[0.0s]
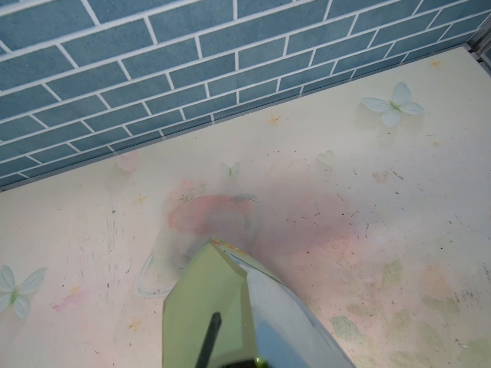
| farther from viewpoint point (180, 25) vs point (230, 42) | Point (230, 42). |
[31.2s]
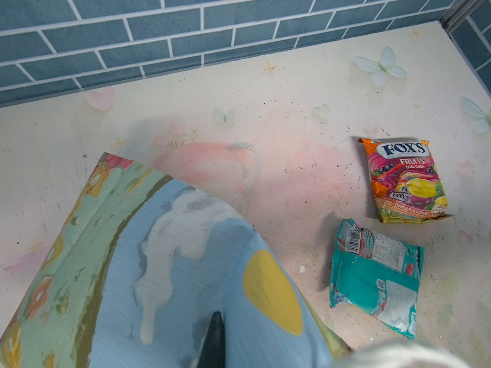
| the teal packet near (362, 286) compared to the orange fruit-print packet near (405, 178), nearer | The teal packet. |
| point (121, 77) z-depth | 16.1 inches. |
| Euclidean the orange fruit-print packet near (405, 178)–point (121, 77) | 21.7 inches. |
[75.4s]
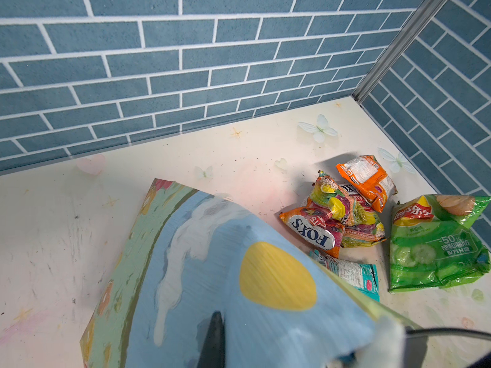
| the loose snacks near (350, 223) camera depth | 17.5 inches. |
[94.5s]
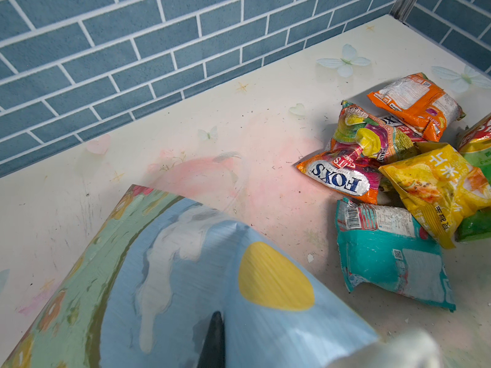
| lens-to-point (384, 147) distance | 13.6 inches. |
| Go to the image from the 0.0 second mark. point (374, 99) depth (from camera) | 19.7 inches. |
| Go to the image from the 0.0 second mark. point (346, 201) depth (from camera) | 16.2 inches. |
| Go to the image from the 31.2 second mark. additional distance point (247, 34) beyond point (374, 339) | 4.5 inches. |
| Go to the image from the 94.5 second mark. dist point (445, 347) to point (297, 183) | 10.8 inches. |
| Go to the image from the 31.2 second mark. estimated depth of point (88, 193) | 7.0 inches. |
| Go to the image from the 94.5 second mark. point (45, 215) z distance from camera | 13.2 inches. |
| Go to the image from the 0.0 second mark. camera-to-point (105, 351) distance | 12.2 inches. |
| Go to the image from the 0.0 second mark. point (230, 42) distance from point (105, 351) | 20.9 inches. |
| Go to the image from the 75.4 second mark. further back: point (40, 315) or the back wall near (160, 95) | The back wall near (160, 95). |
